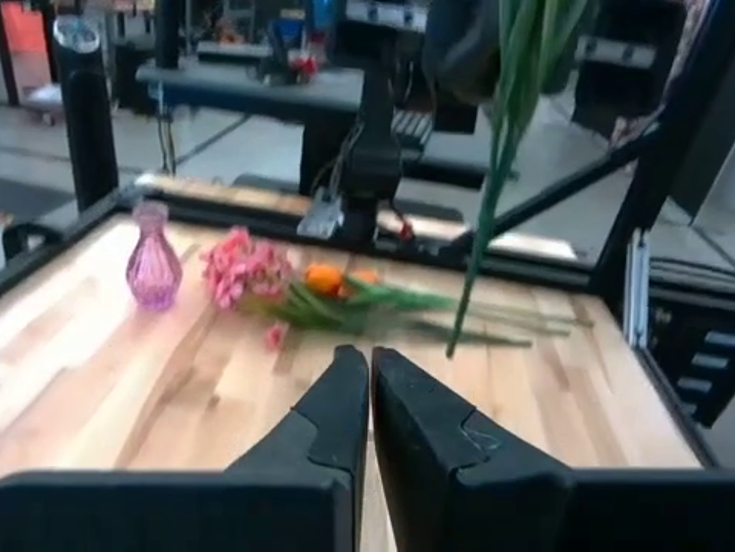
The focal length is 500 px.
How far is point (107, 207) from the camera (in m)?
0.74
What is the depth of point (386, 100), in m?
0.63
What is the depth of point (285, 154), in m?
3.84
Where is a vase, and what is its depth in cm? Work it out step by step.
Location: (155, 261)
Edges: (149, 308), (161, 204)
Apparent size = √((161 − 149)² + (308 − 204)²) = 105 px
True size ≈ 11.6 cm
Distance from the camera = focal length × true size / apparent size = 500 × 11.6 / 105 = 55.2 cm
